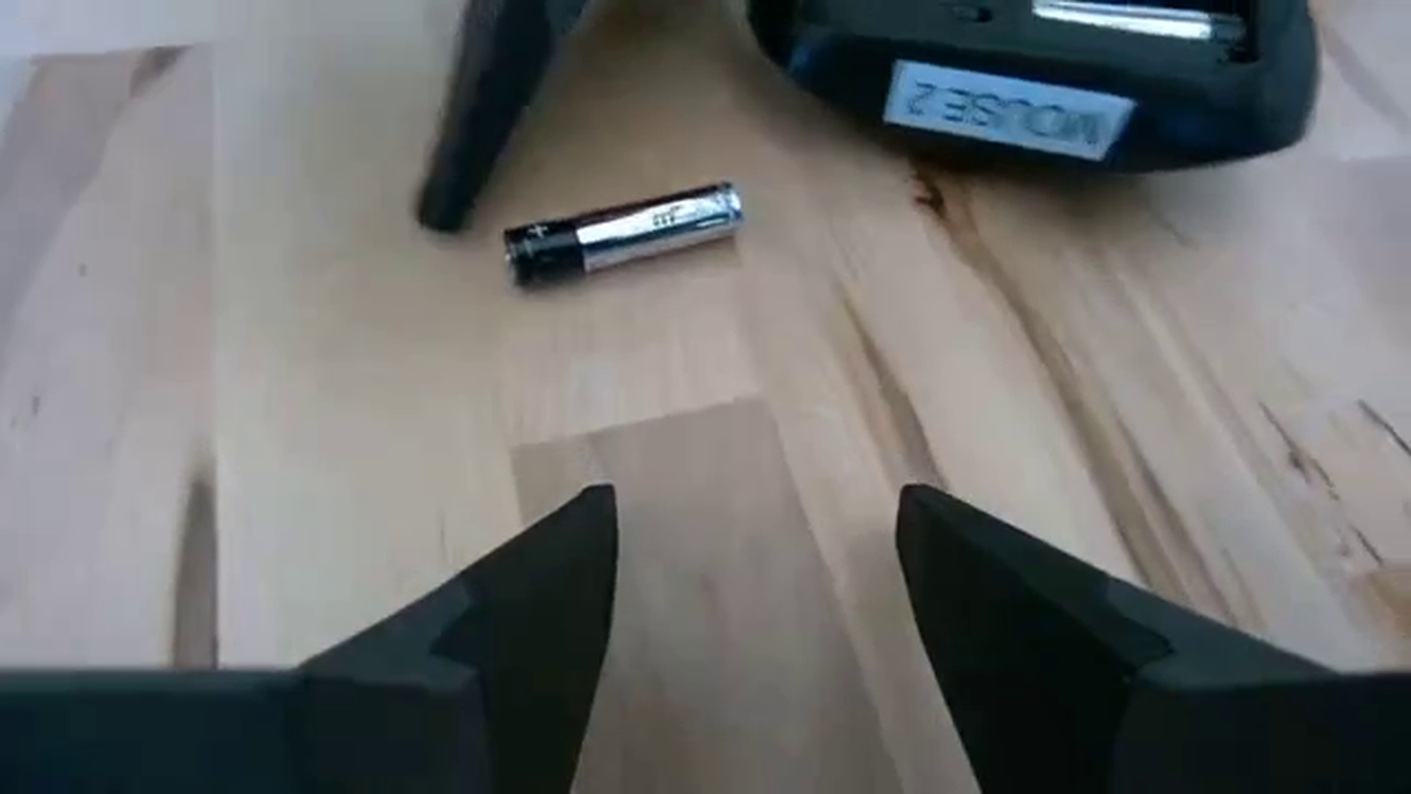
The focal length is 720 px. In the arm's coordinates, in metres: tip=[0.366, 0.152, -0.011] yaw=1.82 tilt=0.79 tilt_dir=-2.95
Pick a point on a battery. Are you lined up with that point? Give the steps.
Battery: at (561, 250)
Where the gripper would land if lowered straight down: (767, 535)
Gap right in the image ≈ -0.038 m
Gap up in the image ≈ 0.052 m
Image right, in the arm's axes = (cos(yaw), sin(yaw)) = (cos(1.82), sin(1.82)) = (-0.247, 0.969)
Image up, in the arm's axes = (-sin(yaw), cos(yaw)) = (-0.969, -0.247)
Move = gap right × image right + gap up × image up = -0.038 × (-0.247, 0.969) + 0.052 × (-0.969, -0.247) = (-0.041, -0.050) m
Target = tip + move = (0.366, 0.152) + (-0.041, -0.050) = (0.325, 0.102) m
Length of the move = √((-0.041)² + (-0.050)²) = 0.065 m
Lined up (within 0.02 m)? 0.065 ≥ 0.02, so no
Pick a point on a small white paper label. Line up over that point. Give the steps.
Small white paper label: at (1061, 120)
Where the gripper would land if lowered straight down: (767, 535)
Gap right in the image ≈ 0.057 m
Gap up in the image ≈ 0.078 m
Image right, in the arm's axes = (cos(yaw), sin(yaw)) = (cos(1.82), sin(1.82)) = (-0.247, 0.969)
Image up, in the arm's axes = (-sin(yaw), cos(yaw)) = (-0.969, -0.247)
Move = gap right × image right + gap up × image up = 0.057 × (-0.247, 0.969) + 0.078 × (-0.969, -0.247) = (-0.090, 0.036) m
Target = tip + move = (0.366, 0.152) + (-0.090, 0.036) = (0.276, 0.188) m
Length of the move = √((-0.090)² + 0.036²) = 0.097 m
Lined up before the move (within 0.02 m)? 0.097 ≥ 0.02, so no
